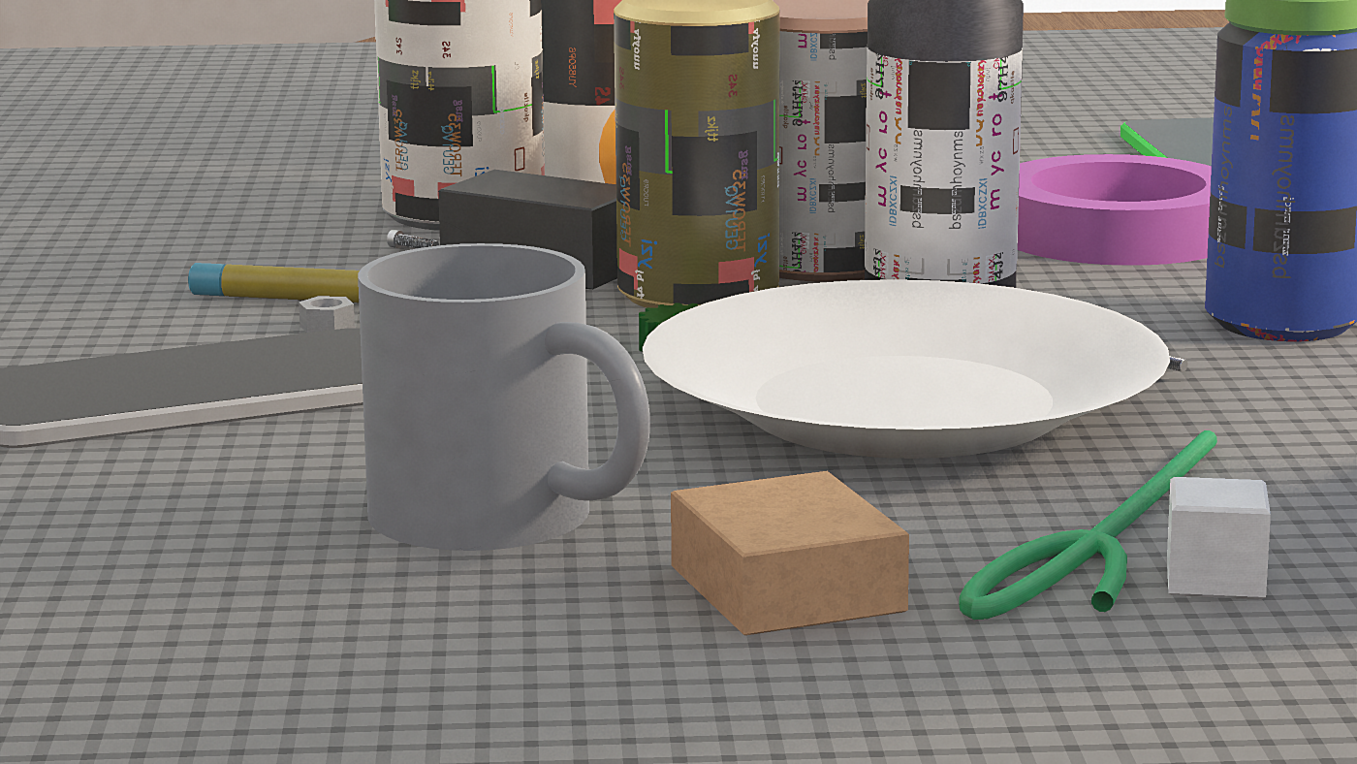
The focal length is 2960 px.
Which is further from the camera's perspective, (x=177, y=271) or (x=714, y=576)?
(x=177, y=271)

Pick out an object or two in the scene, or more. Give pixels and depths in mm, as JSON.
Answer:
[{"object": "block", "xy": [1217, 538], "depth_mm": 879}]

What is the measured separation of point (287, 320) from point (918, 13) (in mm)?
278

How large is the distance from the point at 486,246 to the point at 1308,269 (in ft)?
1.12

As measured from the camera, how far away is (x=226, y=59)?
171.0cm

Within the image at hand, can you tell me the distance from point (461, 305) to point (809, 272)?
0.34m

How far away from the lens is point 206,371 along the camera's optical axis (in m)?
1.09

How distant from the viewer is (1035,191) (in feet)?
4.20

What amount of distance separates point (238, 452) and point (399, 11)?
1.083 feet

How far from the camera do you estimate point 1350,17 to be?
43.55 inches

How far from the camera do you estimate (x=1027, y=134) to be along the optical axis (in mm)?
1502

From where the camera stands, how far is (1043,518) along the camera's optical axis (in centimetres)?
95.3

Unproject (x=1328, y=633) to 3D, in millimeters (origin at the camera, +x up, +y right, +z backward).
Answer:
(-73, 188, -857)

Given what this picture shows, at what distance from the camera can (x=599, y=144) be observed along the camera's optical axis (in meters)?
1.33

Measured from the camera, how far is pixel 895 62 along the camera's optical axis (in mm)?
1150

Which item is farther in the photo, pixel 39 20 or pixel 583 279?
pixel 39 20

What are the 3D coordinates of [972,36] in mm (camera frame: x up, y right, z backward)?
(133, 113, -1140)

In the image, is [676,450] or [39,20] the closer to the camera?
[676,450]
